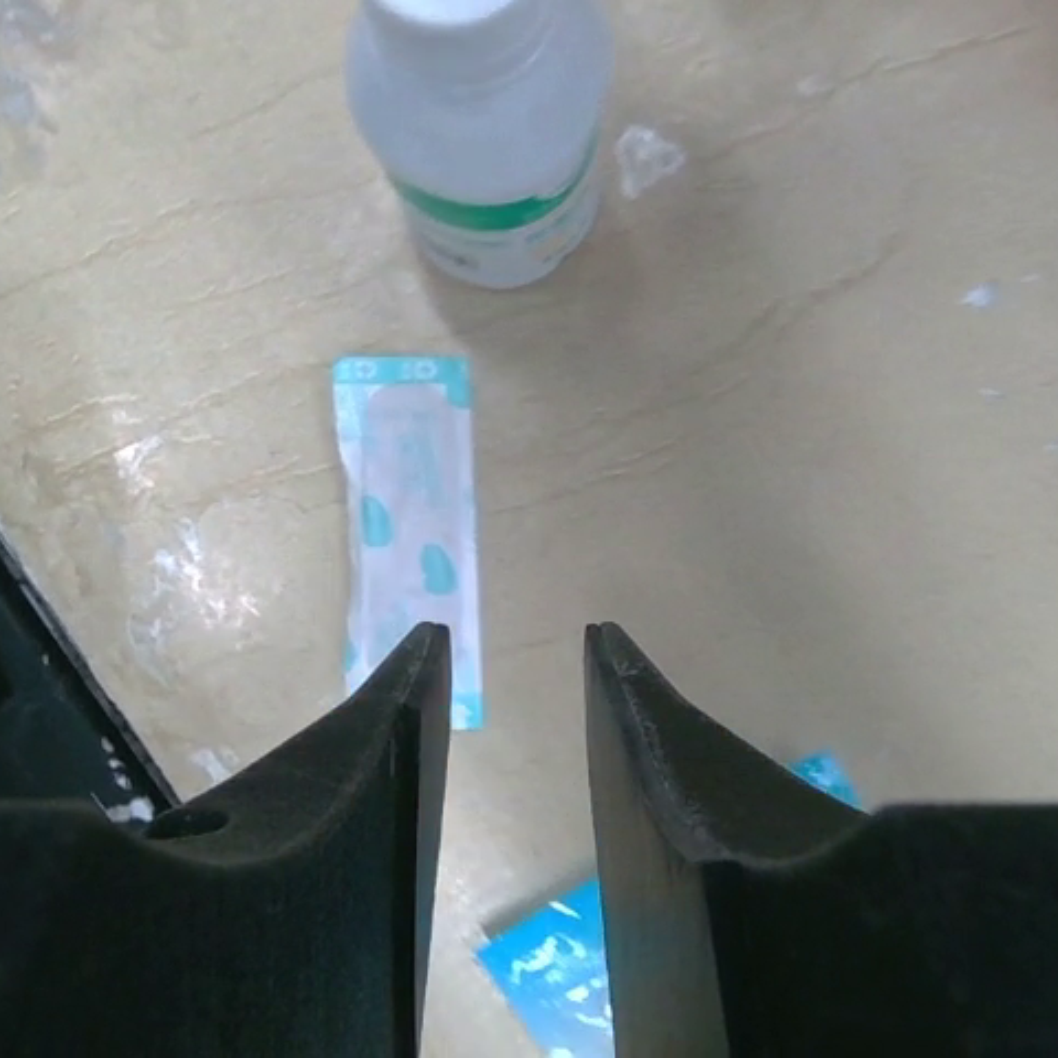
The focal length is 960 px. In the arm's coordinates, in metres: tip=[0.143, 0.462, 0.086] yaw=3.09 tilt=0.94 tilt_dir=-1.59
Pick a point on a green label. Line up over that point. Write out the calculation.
Green label: pixel (512, 214)
Going straight down, the gripper lands at: (531, 621)
Error right in the picture ~ -0.003 m
Error up in the picture ~ 0.078 m
Picture right, in the arm's axes = (cos(yaw), sin(yaw)) = (cos(3.09), sin(3.09)) = (-0.999, 0.052)
Picture up, in the arm's axes = (-sin(yaw), cos(yaw)) = (-0.052, -0.999)
Move = error right * picture right + error up * picture up = -0.003 * (-0.999, 0.052) + 0.078 * (-0.052, -0.999) = (-0.001, -0.078) m
Goal = tip + move = (0.143, 0.462) + (-0.001, -0.078) = (0.142, 0.384) m
Distance to move = sqrt((-0.001)**2 + (-0.078)**2) = 0.078 m
Lined up to begin with (within 0.02 m)? 0.078 >= 0.02, so no
